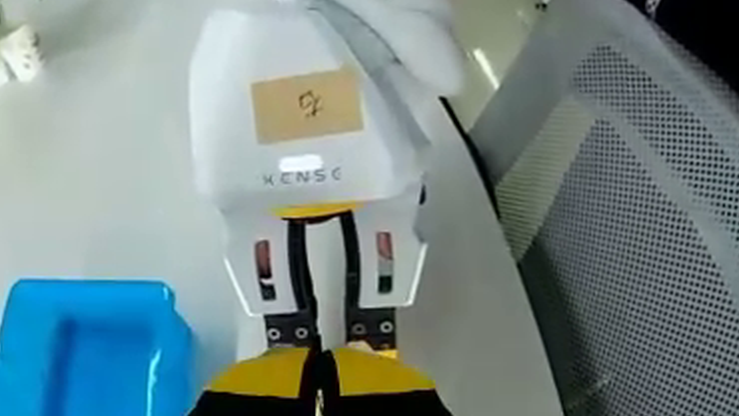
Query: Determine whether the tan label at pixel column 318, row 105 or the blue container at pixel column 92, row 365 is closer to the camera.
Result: the tan label
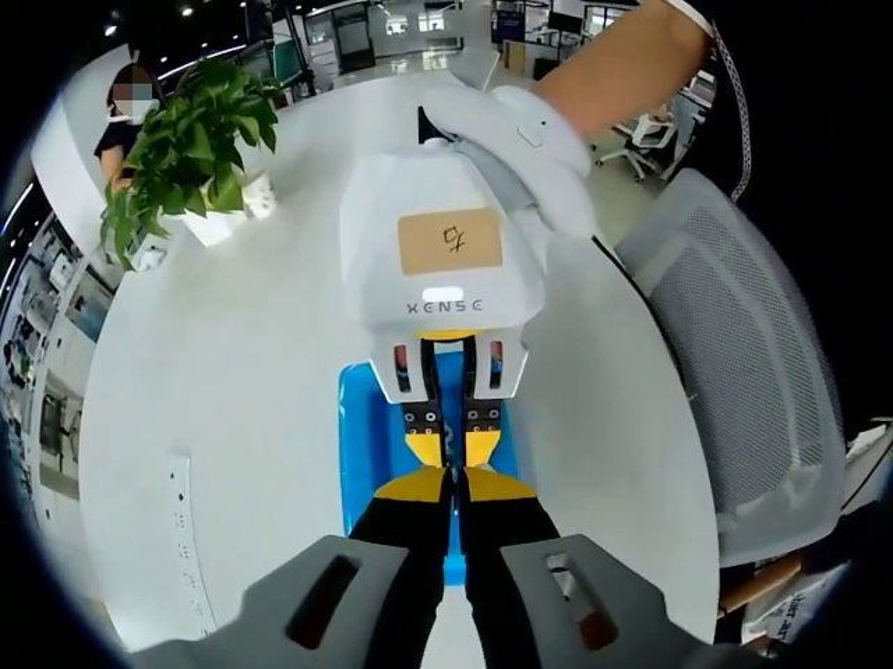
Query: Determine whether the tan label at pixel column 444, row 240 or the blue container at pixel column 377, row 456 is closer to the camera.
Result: the tan label
